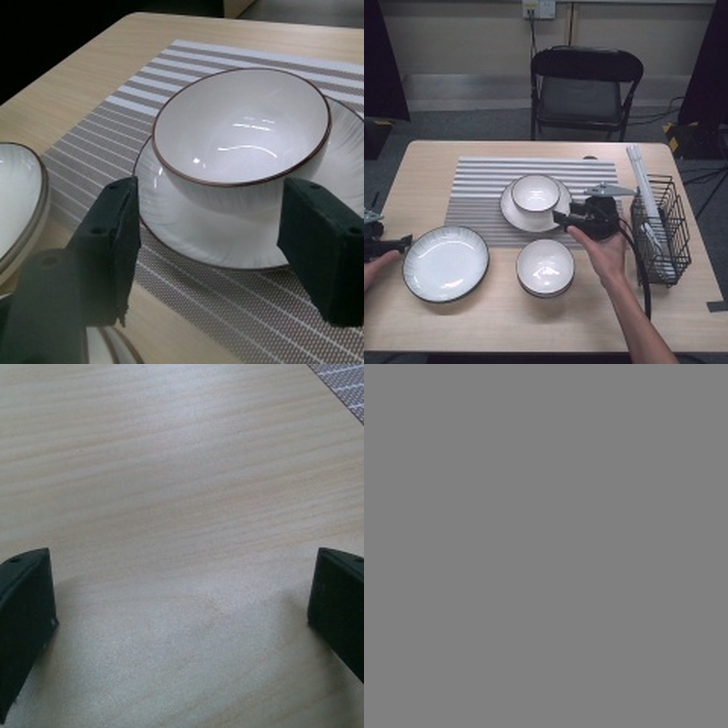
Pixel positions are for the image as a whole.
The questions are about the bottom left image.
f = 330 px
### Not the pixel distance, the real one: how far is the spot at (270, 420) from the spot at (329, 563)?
Approximately 92 mm.

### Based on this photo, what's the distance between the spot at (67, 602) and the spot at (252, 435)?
Close to 103 mm.

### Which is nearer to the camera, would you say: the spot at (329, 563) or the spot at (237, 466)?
The nearer one is the spot at (329, 563).

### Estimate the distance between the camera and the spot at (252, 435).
It's roughly 145 mm from the lens.

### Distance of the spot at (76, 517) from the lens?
118 mm.

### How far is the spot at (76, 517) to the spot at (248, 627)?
70 mm or so.

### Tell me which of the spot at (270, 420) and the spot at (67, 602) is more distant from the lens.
The more distant is the spot at (270, 420).

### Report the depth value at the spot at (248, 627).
104 mm, roughly.

